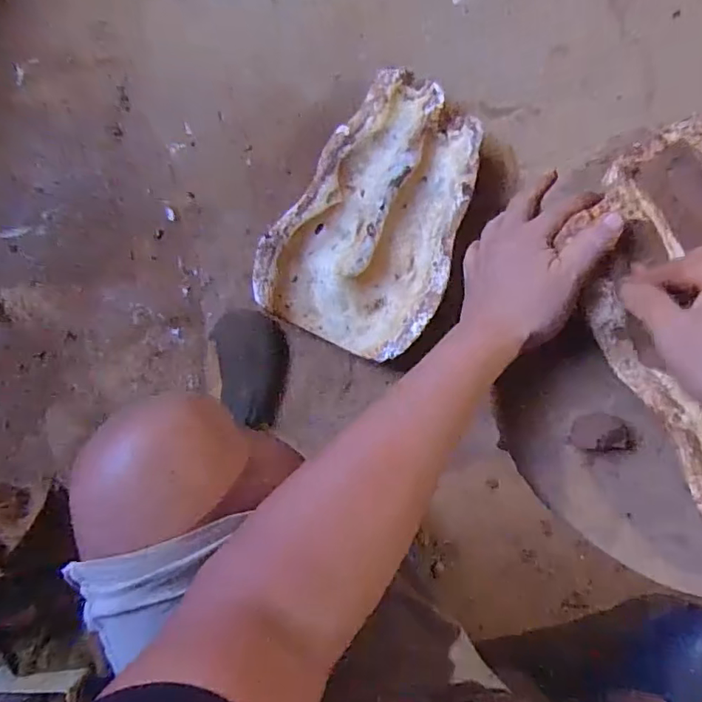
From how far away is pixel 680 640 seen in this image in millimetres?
660

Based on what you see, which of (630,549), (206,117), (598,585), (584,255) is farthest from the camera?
(206,117)

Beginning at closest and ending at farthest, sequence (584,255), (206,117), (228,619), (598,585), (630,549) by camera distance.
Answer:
(228,619) < (584,255) < (630,549) < (598,585) < (206,117)

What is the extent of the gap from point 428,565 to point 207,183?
60.2 centimetres

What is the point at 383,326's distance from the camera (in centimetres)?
67.8

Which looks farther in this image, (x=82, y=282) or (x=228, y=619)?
(x=82, y=282)

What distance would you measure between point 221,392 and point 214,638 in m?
0.47

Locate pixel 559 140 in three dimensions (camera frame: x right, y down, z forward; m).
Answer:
(0.286, -0.290, 0.721)

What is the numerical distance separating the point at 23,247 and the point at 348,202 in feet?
1.52

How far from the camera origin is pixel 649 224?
39.7cm

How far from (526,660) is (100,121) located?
36.54 inches

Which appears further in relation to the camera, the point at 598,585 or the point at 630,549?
the point at 598,585

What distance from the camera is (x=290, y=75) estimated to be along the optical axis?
0.77 meters

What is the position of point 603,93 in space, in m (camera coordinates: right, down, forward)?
(0.351, -0.358, 0.730)

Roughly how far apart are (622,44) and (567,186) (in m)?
0.46

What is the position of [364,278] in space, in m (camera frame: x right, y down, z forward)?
(0.018, -0.094, 0.688)

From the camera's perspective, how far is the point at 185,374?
28.68 inches

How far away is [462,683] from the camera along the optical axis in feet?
1.41

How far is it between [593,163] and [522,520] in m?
0.46

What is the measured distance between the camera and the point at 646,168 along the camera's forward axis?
0.41 meters

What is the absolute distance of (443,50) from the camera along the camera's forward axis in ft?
2.48

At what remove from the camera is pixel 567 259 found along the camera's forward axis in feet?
1.23

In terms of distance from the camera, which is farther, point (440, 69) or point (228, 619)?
point (440, 69)
